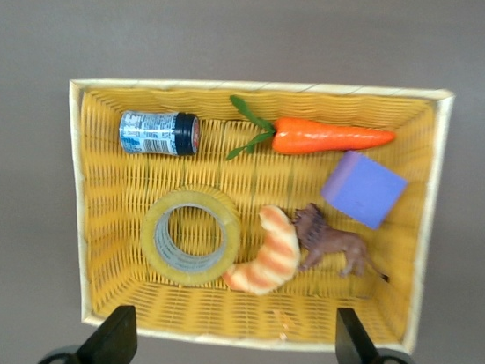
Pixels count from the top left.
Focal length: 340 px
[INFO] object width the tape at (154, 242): 0.11 m
